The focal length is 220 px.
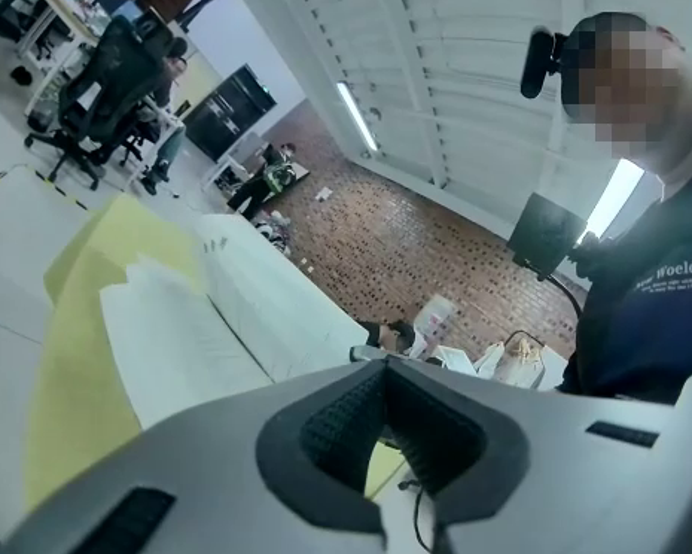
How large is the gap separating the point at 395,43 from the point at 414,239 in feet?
7.808

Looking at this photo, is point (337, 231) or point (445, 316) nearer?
point (445, 316)

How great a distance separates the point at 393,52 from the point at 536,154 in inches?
74.87

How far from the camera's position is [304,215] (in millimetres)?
4352

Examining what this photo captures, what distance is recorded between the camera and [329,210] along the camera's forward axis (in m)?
4.081

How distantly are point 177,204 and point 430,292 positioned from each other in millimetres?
3279

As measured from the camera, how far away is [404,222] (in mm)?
3219

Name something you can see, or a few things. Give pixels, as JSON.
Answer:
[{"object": "book", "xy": [198, 313]}]

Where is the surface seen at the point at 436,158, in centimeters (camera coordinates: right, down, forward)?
(124.0, -165.0, 269.7)

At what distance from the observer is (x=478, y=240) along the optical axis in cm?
256.8

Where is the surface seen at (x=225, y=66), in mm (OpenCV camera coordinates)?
(-4193, -6504, 5129)

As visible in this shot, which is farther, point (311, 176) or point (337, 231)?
point (311, 176)

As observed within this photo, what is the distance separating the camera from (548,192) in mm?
1721

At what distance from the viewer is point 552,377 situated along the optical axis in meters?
1.394

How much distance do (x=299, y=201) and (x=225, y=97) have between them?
5.524m

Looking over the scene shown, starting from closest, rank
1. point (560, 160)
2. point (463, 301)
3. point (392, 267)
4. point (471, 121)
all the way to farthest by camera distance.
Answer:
point (560, 160)
point (471, 121)
point (463, 301)
point (392, 267)

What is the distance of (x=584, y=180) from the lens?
1247 mm

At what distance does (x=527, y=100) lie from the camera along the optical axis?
3.746ft
